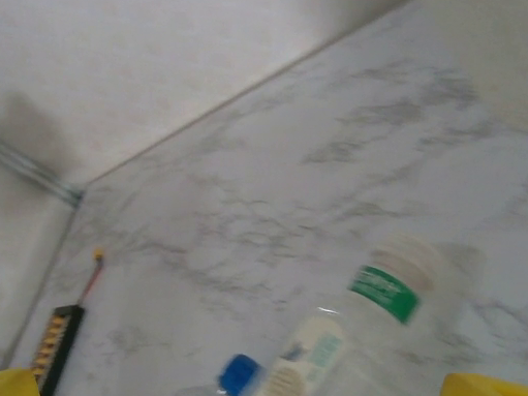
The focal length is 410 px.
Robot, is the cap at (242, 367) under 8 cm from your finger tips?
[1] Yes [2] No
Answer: [2]
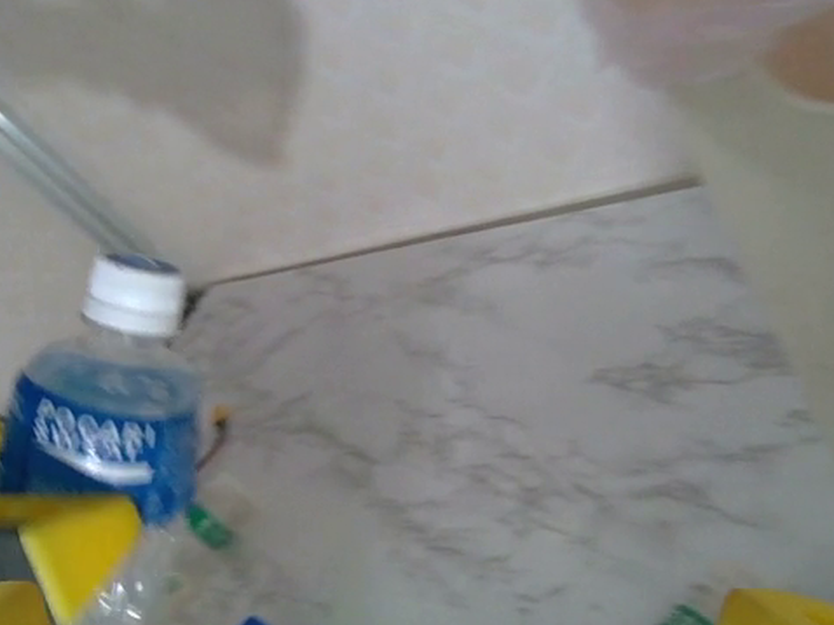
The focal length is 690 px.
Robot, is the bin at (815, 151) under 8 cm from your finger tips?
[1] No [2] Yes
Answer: [1]
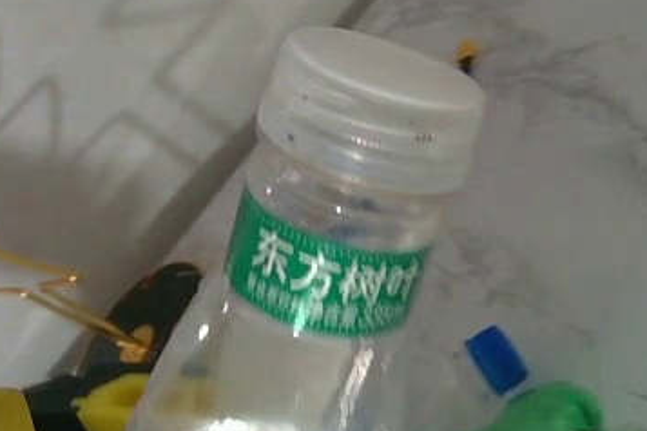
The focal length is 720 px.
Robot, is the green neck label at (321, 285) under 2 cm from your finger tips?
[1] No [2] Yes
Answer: [1]
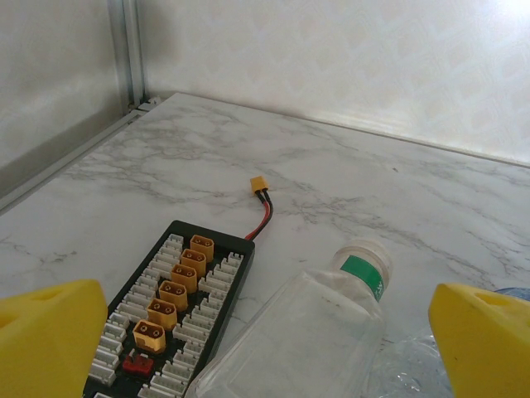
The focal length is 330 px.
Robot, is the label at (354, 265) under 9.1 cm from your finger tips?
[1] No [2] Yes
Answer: [1]
